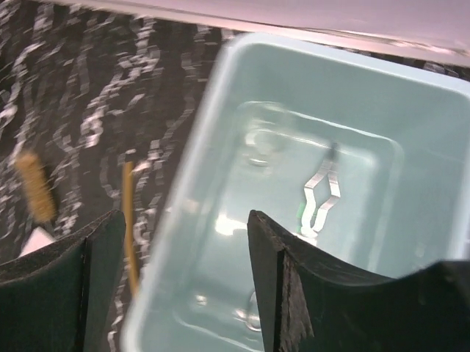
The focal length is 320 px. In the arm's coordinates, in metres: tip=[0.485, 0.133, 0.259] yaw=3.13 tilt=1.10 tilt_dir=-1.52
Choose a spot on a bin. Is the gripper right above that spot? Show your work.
Bin: at (447, 147)
Spot straight below the gripper: (217, 237)
Error right in the picture ≈ 0.201 m
Error up in the picture ≈ 0.067 m
Picture right, in the arm's axes = (cos(yaw), sin(yaw)) = (cos(3.13), sin(3.13)) = (-1.000, 0.012)
Picture up, in the arm's axes = (-sin(yaw), cos(yaw)) = (-0.012, -1.000)
Move = error right · picture right + error up · picture up = 0.201 · (-1.000, 0.012) + 0.067 · (-0.012, -1.000) = (-0.202, -0.065) m
Target = tip + move = (0.485, 0.133) + (-0.202, -0.065) = (0.283, 0.068) m
Length of the move = √((-0.202)² + (-0.065)²) = 0.212 m
Lined up (within 0.02 m)? 0.212 ≥ 0.02, so no
